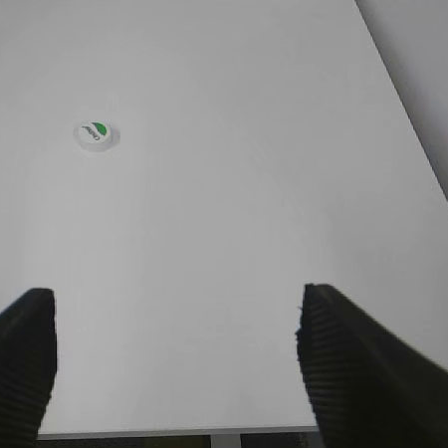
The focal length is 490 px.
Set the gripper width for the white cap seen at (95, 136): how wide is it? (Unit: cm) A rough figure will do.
approx. 4 cm
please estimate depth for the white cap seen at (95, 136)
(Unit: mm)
approx. 458 mm
